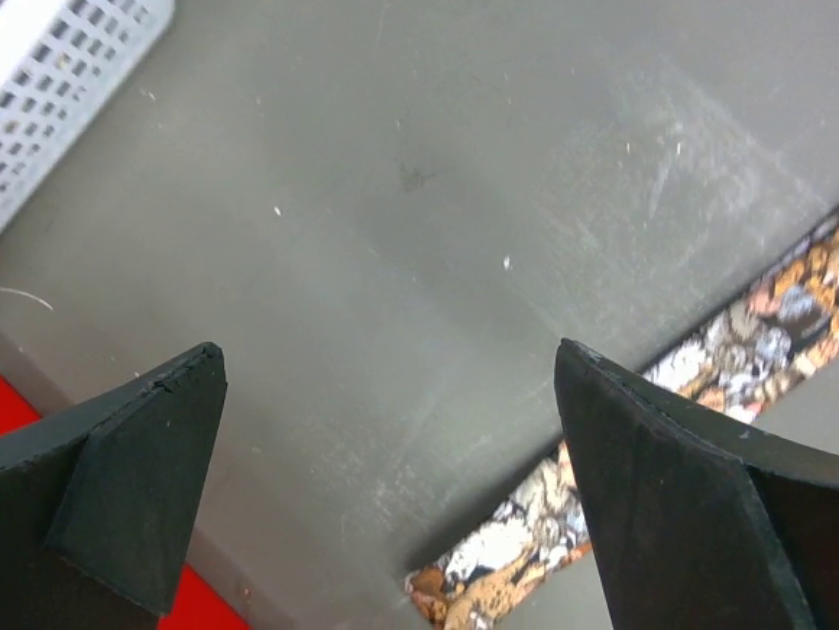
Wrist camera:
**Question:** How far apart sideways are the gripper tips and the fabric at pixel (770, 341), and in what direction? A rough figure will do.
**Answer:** 16 cm to the right

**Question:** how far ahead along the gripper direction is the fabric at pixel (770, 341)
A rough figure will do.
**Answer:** 5 cm

